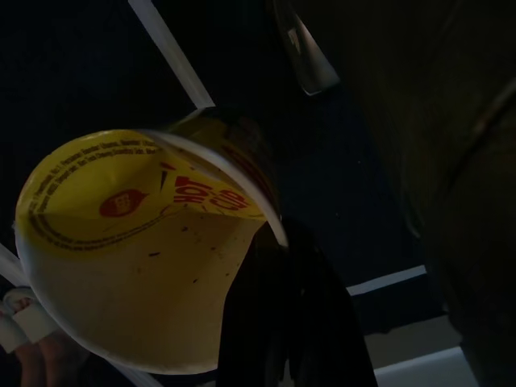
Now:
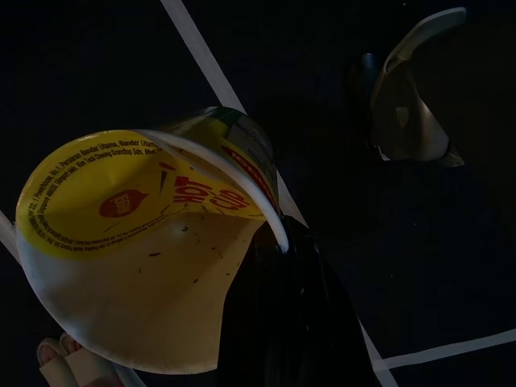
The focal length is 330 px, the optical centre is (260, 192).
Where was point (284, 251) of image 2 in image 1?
on the gripper
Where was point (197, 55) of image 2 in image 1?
out of view
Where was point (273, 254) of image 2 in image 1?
on the gripper
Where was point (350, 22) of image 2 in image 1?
out of view
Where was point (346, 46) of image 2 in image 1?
out of view
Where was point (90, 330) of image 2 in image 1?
on the gripper
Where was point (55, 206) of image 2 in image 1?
on the gripper
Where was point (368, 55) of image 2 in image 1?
out of view
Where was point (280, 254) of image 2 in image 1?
on the gripper
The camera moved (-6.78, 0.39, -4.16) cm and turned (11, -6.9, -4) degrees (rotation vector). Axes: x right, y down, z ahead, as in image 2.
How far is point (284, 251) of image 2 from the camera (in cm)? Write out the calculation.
In image 1: it moves with the camera, so can't triangulate
Depth by eye ≈ 7.6 cm
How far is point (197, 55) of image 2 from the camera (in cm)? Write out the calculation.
In image 1: out of view, so can't triangulate
Depth by eye ≈ 56.8 cm
